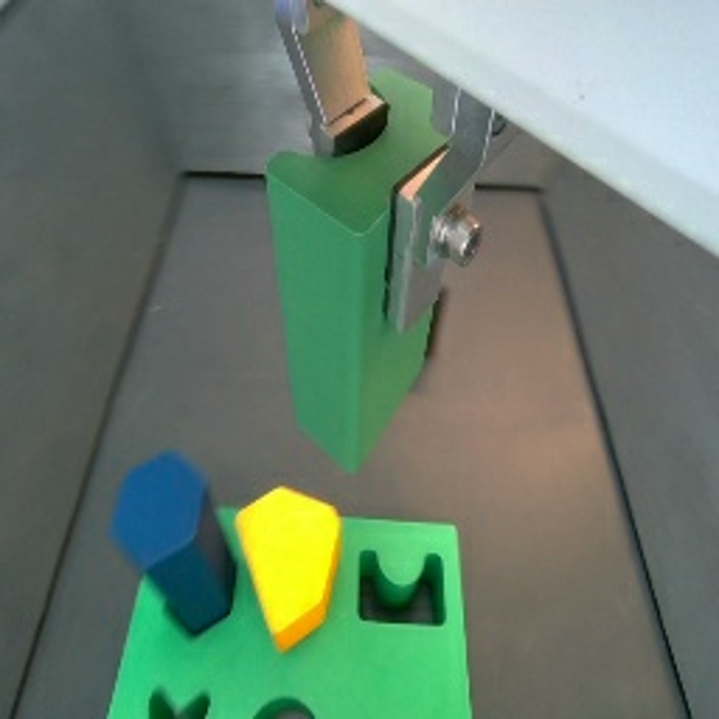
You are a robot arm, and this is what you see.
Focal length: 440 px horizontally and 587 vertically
**what is the distance from camera to the board @ column 391, row 664 minus the distance to point column 518, row 57
Tell me briefly.**
That's about 22.7 cm.

**From this vantage point, how far off is point column 96, row 136? Tell me briefly.**
49.9 cm, roughly.

**camera-to-point column 652, row 608 minus camera-to-point column 453, row 664? Tell me briefly.**
Estimated 6.8 cm.

**please estimate depth for point column 122, row 585
Tell me briefly.**
35.7 cm or so.

**How far away from the viewer does point column 113, row 324 sit? Tell me briefly.**
The depth is 45.6 cm.

**Please tell me the depth of point column 518, row 296 as seen from the camera. Tell me briefly.**
52.1 cm from the camera.

**Estimate the distance that separates point column 518, row 296 and the board @ column 391, row 664. Tell me briefly.**
Around 35.5 cm.

**Roughly how far is point column 122, row 585 from point column 96, row 136 in the actual scene? Tell me briefly.**
37.6 cm

